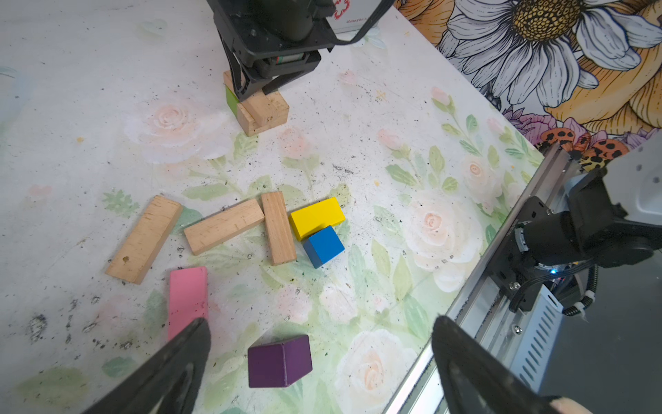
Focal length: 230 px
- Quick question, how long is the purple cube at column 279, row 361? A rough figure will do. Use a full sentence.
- The length of the purple cube at column 279, row 361 is about 6 cm.
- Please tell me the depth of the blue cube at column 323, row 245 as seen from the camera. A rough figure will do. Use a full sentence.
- The camera is separated from the blue cube at column 323, row 245 by 24 cm.
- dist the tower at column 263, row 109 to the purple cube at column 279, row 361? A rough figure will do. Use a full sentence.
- The tower and the purple cube at column 279, row 361 sit about 25 cm from each other.
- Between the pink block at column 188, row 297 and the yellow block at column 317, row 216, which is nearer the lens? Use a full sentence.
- Of the yellow block at column 317, row 216 and the pink block at column 188, row 297, the shallower in depth is the pink block.
